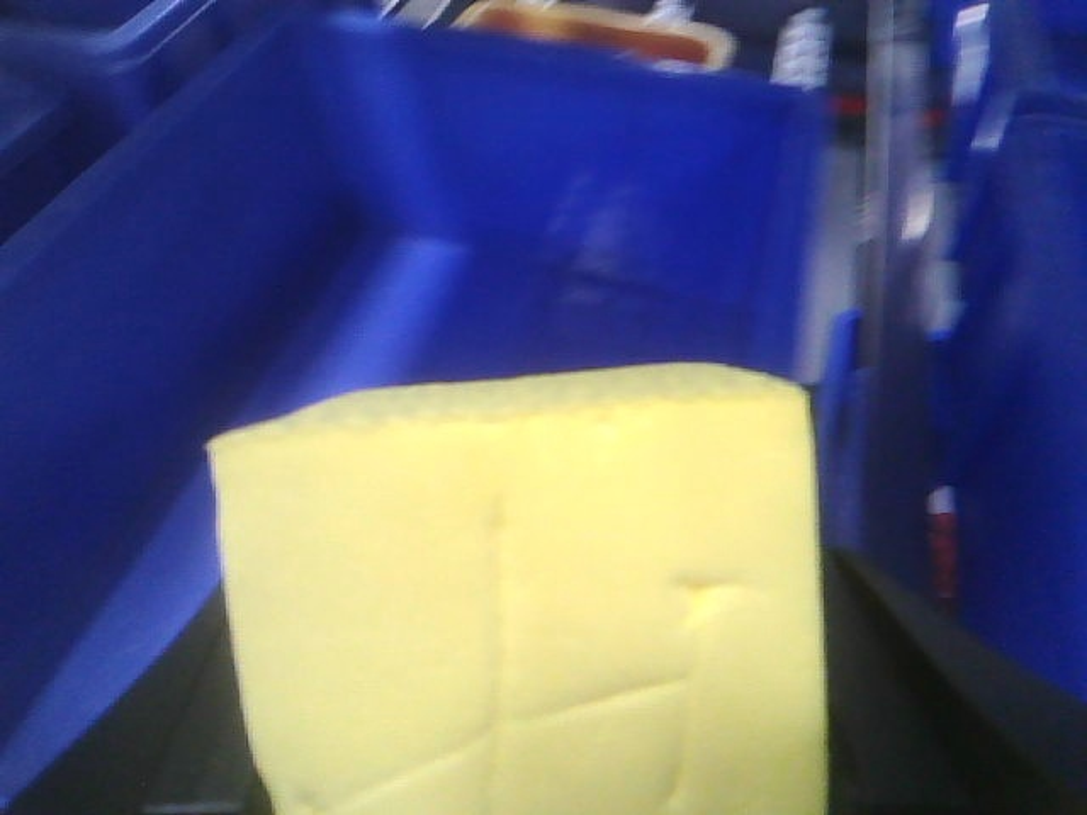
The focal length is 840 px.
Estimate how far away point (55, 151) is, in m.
0.50
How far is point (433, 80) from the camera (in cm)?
55.7
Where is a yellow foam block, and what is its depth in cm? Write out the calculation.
Pixel: (527, 595)
Edge pixels: (230, 614), (817, 585)
Size in the image = sqrt((817 - 230)^2 + (614 - 585)^2) = 588 px
Physical size ≈ 5.9 cm
Depth = focal length * physical size / size in the image = 840 * 5.9 / 588 = 8.4 cm
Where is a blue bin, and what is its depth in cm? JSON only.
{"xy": [367, 204], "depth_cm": 64.2}
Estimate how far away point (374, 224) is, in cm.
65.2
